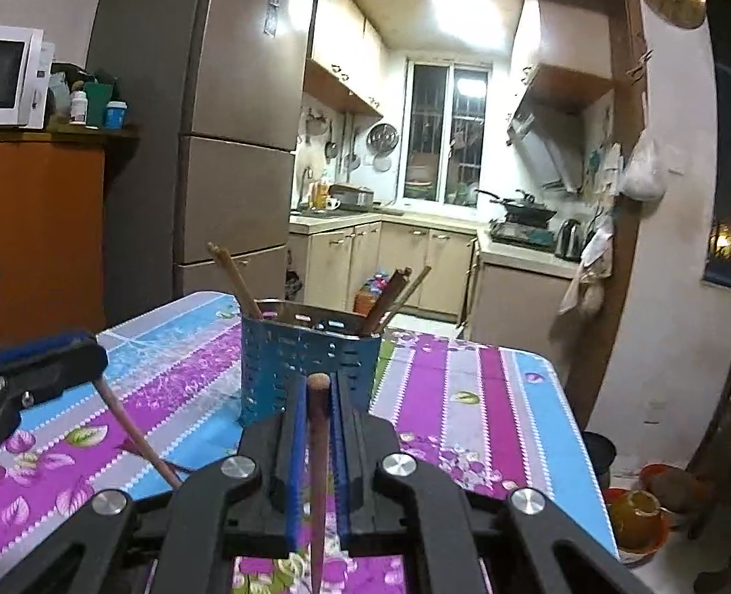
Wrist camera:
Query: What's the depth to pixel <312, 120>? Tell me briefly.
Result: Looks like 2.90 meters.
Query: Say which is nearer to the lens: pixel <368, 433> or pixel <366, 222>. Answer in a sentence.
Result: Pixel <368, 433> is closer.
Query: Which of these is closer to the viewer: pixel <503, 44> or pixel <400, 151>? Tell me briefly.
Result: Closer: pixel <503, 44>
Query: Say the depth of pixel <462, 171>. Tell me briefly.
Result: Roughly 3.59 meters.
